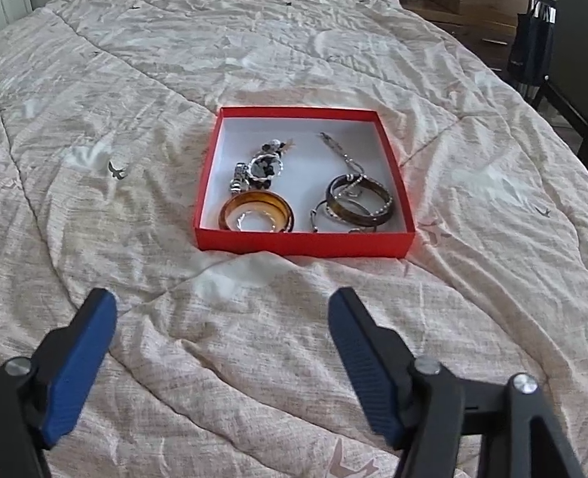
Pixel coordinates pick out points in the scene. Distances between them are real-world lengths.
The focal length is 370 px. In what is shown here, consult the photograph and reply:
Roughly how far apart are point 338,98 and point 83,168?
38.0 cm

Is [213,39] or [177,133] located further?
[213,39]

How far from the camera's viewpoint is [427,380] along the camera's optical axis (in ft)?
0.244

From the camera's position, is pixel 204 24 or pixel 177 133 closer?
pixel 177 133

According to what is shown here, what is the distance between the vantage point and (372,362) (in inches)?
3.32

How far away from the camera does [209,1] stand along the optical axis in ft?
3.199

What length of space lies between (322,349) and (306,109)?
302 millimetres

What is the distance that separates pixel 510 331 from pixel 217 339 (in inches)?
10.15

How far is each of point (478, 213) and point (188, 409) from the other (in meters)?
0.346

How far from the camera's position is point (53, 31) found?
2.757ft

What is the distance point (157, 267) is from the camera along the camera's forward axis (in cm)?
31.8

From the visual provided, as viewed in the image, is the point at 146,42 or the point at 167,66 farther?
the point at 146,42

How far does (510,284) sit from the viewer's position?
12.36 inches

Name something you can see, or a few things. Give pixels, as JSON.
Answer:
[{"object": "amber bangle", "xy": [256, 214]}]

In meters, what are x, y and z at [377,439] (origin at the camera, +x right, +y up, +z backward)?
(0.066, -0.145, -0.233)

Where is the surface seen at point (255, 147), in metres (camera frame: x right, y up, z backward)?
(-0.047, 0.113, -0.446)

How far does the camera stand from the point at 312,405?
0.798 feet

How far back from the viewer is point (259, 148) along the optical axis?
0.446 meters
